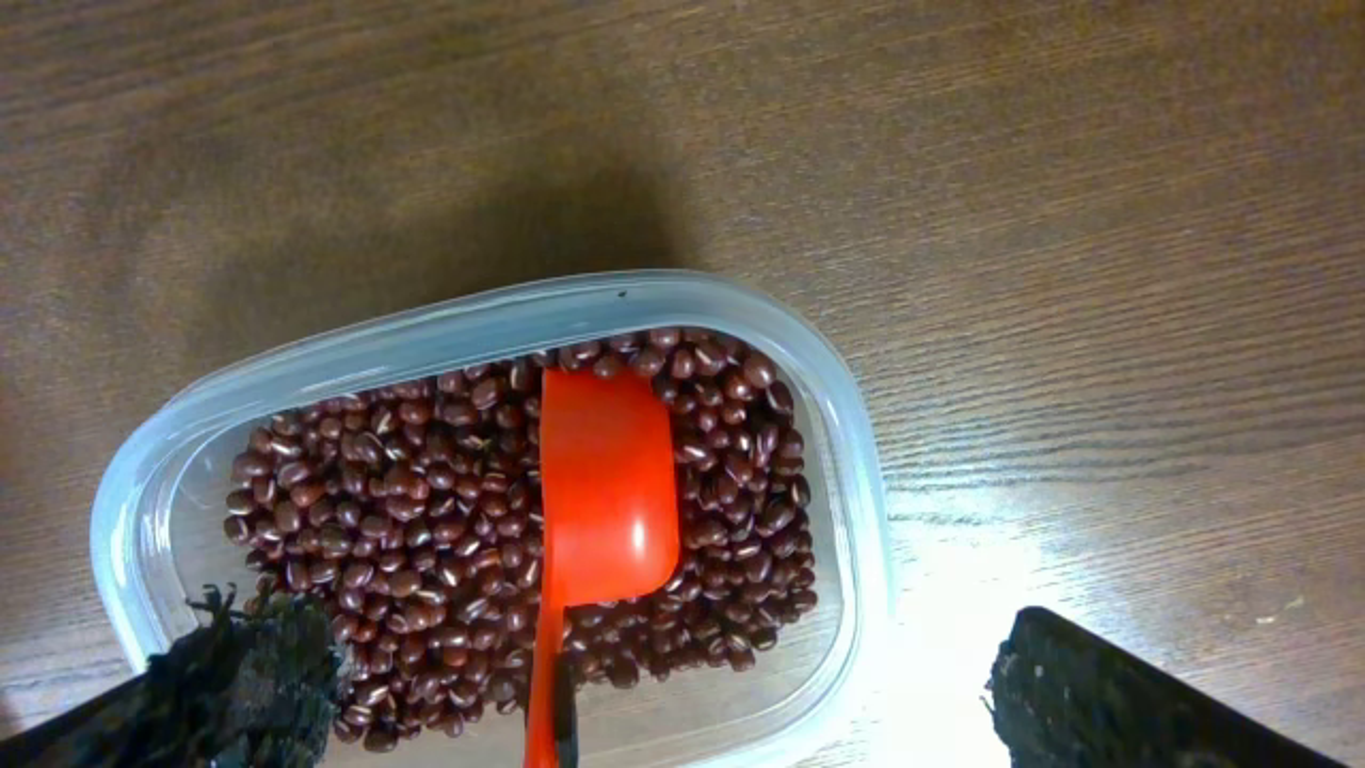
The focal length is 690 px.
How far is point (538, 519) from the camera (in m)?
0.166
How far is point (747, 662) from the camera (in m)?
0.173
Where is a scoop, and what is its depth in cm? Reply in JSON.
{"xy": [608, 491], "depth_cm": 14.7}
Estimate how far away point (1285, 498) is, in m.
0.229
